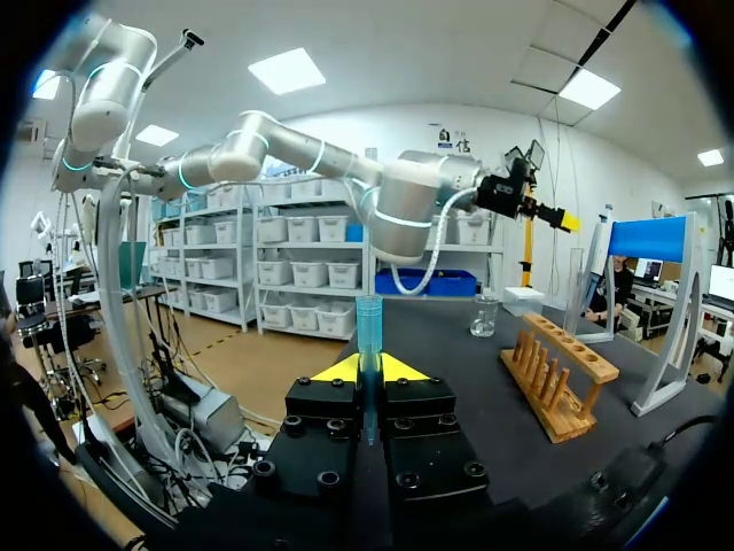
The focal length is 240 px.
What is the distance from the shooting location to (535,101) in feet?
5.790

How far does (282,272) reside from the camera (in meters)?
2.244

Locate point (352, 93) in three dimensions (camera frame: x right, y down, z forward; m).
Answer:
(-0.212, -1.946, 2.189)

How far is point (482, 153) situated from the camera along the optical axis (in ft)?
7.394

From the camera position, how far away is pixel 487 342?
461mm

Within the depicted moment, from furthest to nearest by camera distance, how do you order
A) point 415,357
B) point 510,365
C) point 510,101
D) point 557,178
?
point 557,178, point 510,101, point 415,357, point 510,365

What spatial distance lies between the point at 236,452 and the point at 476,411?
3.319 ft

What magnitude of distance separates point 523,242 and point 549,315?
2007 millimetres

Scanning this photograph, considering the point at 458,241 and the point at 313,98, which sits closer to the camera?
the point at 458,241

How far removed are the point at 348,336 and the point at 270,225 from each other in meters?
1.276

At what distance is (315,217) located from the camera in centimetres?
218.4

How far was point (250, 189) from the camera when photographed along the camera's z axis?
229.8 cm

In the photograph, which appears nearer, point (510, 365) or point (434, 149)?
point (510, 365)

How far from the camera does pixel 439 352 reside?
431 mm

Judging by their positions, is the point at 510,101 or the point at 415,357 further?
the point at 510,101

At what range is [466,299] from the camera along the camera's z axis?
6.164 ft

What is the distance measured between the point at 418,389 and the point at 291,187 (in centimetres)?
239.4

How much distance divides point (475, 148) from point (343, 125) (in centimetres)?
154.1

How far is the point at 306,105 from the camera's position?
2369 mm

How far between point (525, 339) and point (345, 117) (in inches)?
116.25

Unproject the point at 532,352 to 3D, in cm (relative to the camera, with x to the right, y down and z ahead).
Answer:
(23.1, 12.2, 27.6)

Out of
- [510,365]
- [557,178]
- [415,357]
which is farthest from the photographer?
[557,178]

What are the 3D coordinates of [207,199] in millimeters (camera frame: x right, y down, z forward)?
(-2147, -900, 2538)
